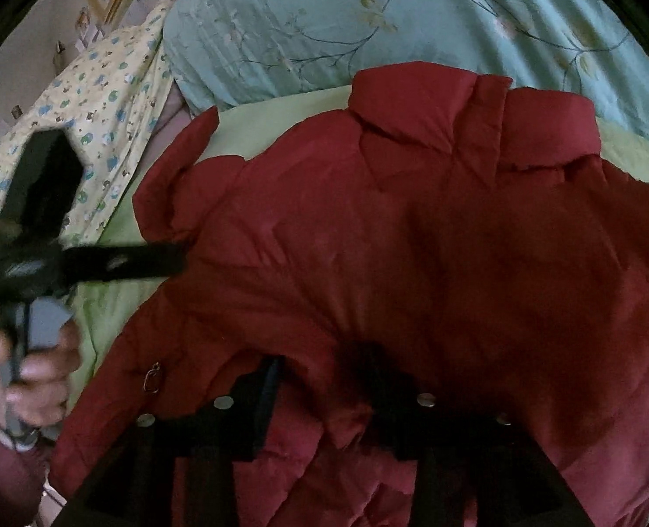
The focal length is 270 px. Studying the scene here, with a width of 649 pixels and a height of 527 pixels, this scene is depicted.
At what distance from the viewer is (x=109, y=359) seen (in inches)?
7.04

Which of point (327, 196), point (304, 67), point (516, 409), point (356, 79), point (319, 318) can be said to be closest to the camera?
point (516, 409)

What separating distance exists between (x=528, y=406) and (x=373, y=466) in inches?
2.88

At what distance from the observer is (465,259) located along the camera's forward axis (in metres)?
0.139

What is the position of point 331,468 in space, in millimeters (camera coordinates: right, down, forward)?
(4, 96, 101)

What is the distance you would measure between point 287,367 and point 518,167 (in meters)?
0.213

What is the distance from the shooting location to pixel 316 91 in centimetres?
38.5

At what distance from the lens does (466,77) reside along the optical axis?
7.93 inches

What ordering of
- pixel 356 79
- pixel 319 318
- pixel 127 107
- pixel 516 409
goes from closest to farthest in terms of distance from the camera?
pixel 516 409 < pixel 319 318 < pixel 356 79 < pixel 127 107

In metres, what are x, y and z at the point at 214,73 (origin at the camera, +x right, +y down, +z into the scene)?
(-0.231, -0.411, 0.436)

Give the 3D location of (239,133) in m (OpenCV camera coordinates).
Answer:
(-0.147, -0.230, 0.420)

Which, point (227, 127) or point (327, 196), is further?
point (227, 127)

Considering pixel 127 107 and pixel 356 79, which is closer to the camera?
pixel 356 79

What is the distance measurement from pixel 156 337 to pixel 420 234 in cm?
21.3

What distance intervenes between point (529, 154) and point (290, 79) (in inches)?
15.75

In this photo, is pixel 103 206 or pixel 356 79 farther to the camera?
pixel 103 206

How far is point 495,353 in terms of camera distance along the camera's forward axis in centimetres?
10.1

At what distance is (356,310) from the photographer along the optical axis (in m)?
0.148

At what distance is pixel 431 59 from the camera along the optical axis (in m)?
0.261

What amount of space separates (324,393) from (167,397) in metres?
0.118

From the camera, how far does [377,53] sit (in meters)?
0.287

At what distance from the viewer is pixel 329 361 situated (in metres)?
0.132
